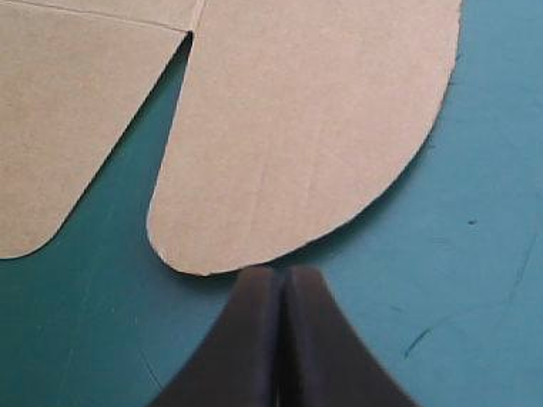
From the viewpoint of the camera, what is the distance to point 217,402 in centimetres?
8.1

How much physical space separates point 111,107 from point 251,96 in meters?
0.046

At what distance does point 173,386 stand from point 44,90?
17.1 cm

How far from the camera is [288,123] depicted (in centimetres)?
22.0

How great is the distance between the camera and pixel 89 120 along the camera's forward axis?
0.226 metres

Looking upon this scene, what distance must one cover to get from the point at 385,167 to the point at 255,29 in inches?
2.63

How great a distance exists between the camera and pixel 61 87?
0.759ft

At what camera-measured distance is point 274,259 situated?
0.201 metres

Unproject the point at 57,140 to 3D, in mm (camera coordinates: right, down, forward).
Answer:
(-68, -20, 225)

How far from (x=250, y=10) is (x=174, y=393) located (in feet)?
0.583

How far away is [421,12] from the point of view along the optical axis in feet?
0.762

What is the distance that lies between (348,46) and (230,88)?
42mm

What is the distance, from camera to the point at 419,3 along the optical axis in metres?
0.234

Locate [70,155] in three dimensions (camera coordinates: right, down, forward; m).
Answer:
(-0.063, -0.015, 0.223)

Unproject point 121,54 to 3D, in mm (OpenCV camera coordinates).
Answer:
(-51, -50, 234)

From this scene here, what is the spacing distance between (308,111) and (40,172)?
8.6 cm

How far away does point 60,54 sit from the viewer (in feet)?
0.774

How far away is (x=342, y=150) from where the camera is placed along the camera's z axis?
0.214 m
